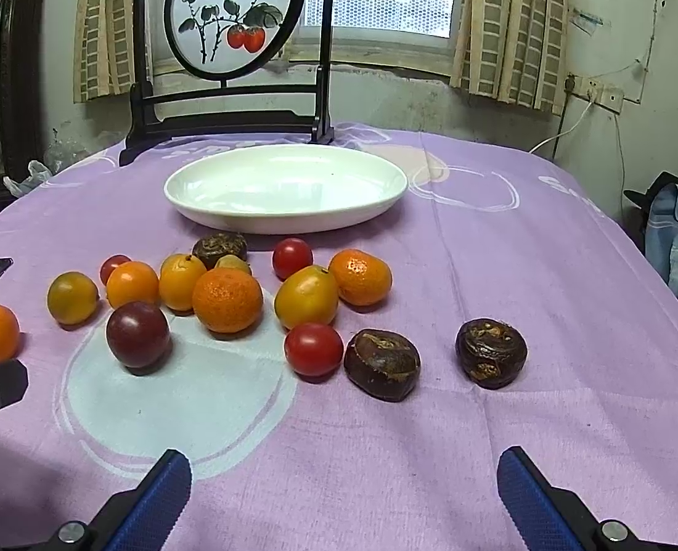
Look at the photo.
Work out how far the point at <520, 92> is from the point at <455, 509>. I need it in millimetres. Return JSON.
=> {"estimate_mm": 1067}
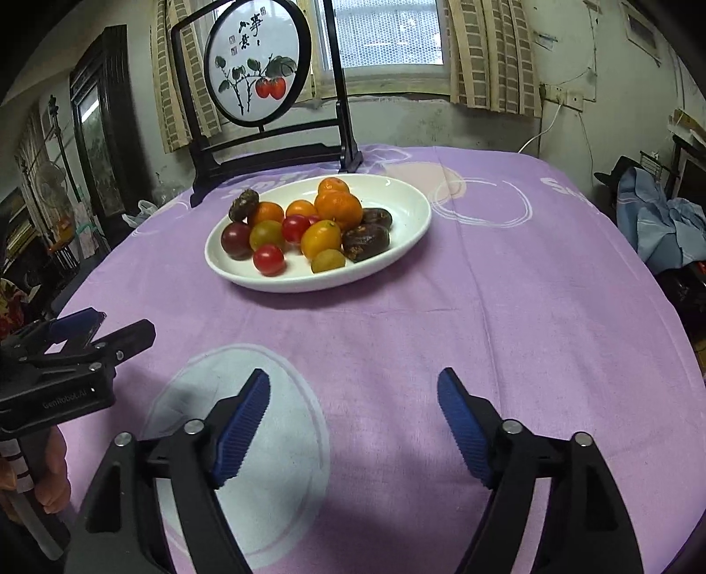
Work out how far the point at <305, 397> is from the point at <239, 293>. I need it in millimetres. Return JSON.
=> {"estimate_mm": 133}
